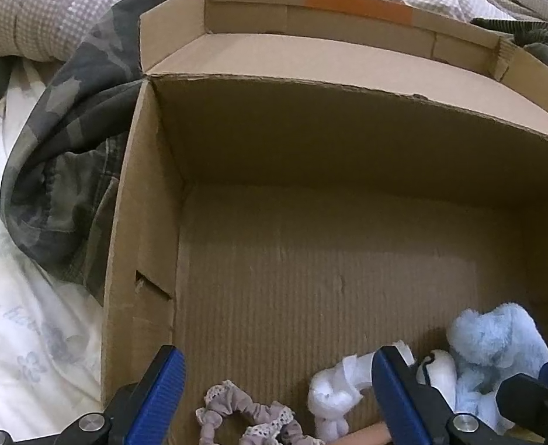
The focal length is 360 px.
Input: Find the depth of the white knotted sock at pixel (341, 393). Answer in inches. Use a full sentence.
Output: The white knotted sock at pixel (341, 393) appears at a camera distance of 7.0 inches.
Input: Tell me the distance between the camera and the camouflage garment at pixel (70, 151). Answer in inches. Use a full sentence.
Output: From the viewpoint of this photo, the camouflage garment at pixel (70, 151) is 9.0 inches away.
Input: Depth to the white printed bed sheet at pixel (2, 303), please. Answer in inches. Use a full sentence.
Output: The photo places the white printed bed sheet at pixel (2, 303) at a depth of 8.0 inches.
